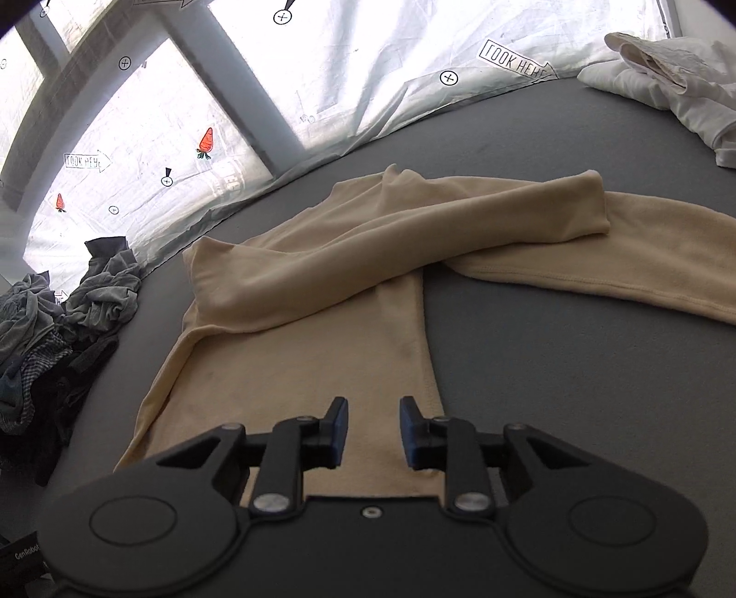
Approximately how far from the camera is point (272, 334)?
0.29m

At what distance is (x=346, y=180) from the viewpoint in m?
0.41

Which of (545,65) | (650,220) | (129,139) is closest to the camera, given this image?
(650,220)

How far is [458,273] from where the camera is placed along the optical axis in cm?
23.9

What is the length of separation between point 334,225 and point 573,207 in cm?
23.3

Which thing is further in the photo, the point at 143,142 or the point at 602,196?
the point at 143,142

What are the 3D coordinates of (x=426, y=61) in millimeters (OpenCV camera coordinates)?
(80, -407, 424)

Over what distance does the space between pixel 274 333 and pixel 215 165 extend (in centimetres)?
44.9

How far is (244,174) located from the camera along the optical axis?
22.32 inches

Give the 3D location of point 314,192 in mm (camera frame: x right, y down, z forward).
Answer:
(-88, -183, 466)

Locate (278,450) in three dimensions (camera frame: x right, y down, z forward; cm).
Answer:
(-2.3, 3.2, 7.6)

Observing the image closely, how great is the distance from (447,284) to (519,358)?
80 millimetres

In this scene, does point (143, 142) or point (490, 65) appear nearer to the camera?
point (490, 65)

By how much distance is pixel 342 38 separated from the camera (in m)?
0.39

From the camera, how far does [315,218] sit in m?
0.39

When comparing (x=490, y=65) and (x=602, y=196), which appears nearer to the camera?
(x=602, y=196)

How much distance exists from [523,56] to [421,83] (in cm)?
18.7

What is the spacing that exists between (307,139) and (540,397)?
546mm

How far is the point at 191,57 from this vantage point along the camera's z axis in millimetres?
368

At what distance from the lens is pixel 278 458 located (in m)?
0.07

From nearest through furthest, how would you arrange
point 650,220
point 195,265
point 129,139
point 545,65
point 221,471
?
point 221,471 < point 650,220 < point 195,265 < point 545,65 < point 129,139

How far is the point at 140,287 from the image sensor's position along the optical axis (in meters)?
0.66

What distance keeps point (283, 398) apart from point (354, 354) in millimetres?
62
